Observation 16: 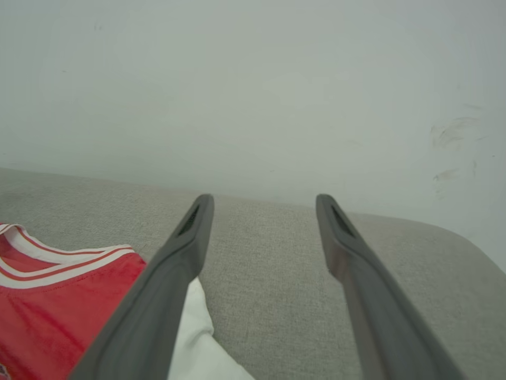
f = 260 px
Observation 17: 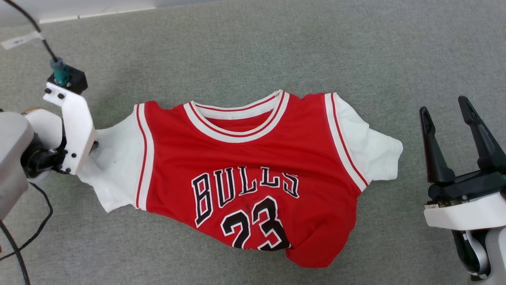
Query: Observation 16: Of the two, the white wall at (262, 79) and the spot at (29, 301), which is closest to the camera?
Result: The spot at (29, 301)
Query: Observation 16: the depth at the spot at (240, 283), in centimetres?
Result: 25.5 centimeters
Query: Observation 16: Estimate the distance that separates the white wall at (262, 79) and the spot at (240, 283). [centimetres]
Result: 40.2 centimeters
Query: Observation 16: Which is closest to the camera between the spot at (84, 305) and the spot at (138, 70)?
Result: The spot at (84, 305)
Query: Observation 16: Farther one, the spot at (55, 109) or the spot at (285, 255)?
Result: The spot at (55, 109)
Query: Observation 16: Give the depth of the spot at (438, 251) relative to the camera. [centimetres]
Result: 33.4 centimeters
